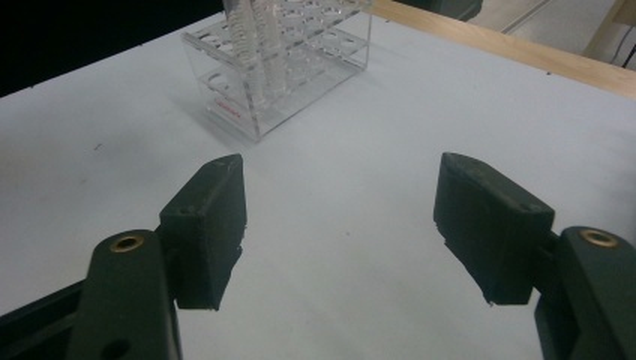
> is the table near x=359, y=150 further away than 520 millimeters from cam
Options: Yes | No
No
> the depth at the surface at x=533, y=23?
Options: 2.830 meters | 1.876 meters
1.876 meters
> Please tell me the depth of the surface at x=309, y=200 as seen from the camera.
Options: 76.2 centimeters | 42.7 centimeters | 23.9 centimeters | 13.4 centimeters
23.9 centimeters
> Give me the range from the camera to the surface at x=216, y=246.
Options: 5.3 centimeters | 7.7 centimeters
7.7 centimeters
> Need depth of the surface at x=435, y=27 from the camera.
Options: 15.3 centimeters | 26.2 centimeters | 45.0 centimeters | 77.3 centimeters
45.0 centimeters
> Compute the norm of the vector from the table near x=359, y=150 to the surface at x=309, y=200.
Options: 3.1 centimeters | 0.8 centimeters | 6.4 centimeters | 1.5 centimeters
6.4 centimeters
